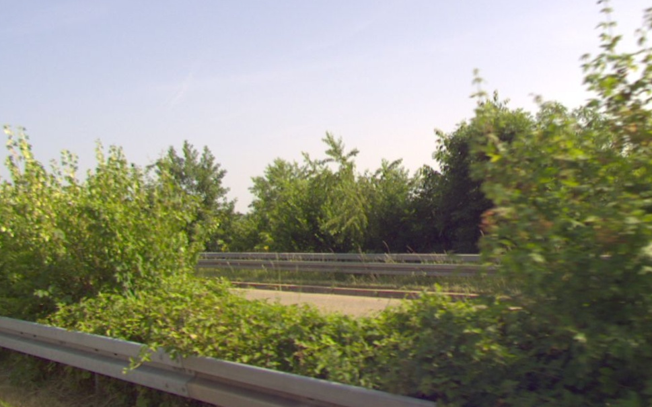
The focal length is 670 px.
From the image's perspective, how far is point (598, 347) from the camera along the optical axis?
931 cm

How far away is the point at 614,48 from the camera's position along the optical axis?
334cm

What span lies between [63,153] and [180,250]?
1432 millimetres

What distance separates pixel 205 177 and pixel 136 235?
1236 inches

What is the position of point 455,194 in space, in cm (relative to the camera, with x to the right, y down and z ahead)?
(381, -28, 1942)

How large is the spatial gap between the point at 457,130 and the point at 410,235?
14.7 feet

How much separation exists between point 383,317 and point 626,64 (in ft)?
37.6

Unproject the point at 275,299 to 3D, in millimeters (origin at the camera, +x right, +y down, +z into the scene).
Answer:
(-409, 798, 5797)

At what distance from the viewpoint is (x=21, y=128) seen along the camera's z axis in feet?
22.4

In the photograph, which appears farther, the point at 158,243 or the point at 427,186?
the point at 427,186

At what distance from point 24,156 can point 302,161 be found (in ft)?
65.9

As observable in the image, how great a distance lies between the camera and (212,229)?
722 cm

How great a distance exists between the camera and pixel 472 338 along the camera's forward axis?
35.2 feet

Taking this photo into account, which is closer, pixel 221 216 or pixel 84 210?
pixel 84 210

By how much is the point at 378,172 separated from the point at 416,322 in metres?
13.7

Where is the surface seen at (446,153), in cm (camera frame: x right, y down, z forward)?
(425, -169, 2320)

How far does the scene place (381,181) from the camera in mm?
25000

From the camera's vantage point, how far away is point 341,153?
81.0 ft

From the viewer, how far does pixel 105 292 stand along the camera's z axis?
258 inches

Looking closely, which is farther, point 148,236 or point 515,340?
point 515,340

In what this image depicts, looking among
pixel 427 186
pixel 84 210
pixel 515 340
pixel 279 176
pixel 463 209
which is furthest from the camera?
pixel 279 176

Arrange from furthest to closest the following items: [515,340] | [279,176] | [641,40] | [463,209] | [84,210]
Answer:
[279,176] → [463,209] → [515,340] → [84,210] → [641,40]

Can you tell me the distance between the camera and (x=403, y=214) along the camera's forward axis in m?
23.1
